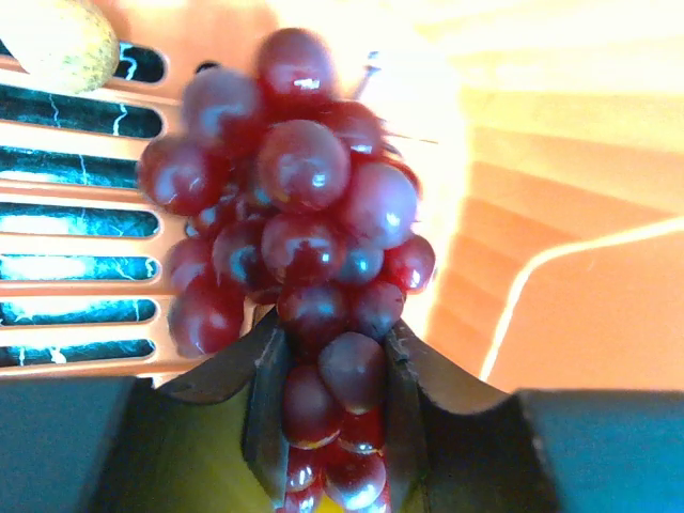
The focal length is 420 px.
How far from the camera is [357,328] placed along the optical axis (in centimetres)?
11.6

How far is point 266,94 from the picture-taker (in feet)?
0.369

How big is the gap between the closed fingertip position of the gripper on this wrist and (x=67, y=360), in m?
0.102

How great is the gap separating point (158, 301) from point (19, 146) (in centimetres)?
6.6

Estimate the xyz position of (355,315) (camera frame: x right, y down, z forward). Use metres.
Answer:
(0.003, 0.015, 0.116)

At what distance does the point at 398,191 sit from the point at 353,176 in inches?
0.48

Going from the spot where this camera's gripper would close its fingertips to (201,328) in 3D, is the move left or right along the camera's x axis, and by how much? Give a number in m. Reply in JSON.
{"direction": "left", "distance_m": 0.040}

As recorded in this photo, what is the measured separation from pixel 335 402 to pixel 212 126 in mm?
79

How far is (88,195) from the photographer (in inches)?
5.37

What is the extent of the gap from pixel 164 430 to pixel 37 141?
123mm

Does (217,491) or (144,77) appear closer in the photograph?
(217,491)

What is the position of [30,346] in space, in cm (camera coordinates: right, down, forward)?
(-11.1, 3.0, 14.5)

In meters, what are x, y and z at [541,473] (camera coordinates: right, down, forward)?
(0.017, 0.018, 0.035)

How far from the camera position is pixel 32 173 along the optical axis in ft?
0.420

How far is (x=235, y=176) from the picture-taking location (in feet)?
0.410

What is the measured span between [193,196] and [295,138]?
1.60 inches

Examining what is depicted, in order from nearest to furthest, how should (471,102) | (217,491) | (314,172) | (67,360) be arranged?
1. (217,491)
2. (314,172)
3. (67,360)
4. (471,102)

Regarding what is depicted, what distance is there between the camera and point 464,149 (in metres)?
0.193

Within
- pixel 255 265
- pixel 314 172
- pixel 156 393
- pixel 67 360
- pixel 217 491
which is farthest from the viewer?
pixel 67 360

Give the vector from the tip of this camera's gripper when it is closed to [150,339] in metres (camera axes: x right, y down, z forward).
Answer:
(-0.074, 0.011, 0.012)

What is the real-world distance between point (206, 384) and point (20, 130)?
10.5 centimetres

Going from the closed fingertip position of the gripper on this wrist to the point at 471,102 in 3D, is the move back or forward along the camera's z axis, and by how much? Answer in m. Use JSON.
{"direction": "forward", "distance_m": 0.033}

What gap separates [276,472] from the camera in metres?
0.096

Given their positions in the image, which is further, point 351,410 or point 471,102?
point 471,102

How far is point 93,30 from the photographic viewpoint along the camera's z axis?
108 millimetres

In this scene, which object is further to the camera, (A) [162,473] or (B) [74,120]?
(B) [74,120]

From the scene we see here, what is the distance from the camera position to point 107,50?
0.112 metres
